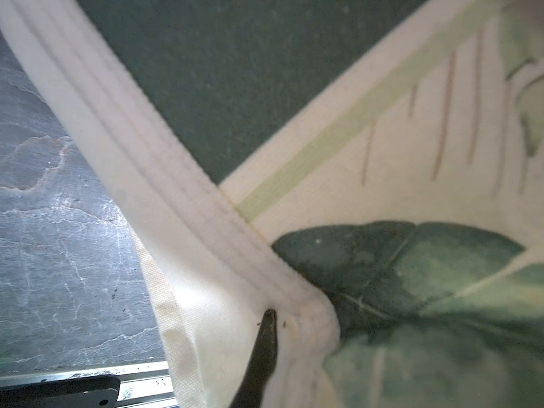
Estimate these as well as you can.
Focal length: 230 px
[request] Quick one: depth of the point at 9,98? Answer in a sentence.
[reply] In camera coordinates, the point at 9,98 has a depth of 12.9 cm.
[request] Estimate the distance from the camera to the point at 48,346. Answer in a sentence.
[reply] Seen from the camera, the point at 48,346 lies at a depth of 18.2 cm.
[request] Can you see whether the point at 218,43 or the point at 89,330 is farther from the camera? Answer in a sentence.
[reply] Of the point at 218,43 and the point at 89,330, the one sitting further away is the point at 89,330.
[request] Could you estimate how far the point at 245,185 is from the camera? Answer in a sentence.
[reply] The estimated depth of the point at 245,185 from the camera is 6.2 cm.
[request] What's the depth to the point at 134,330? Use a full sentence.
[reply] The distance between the camera and the point at 134,330 comes out to 20.6 cm.
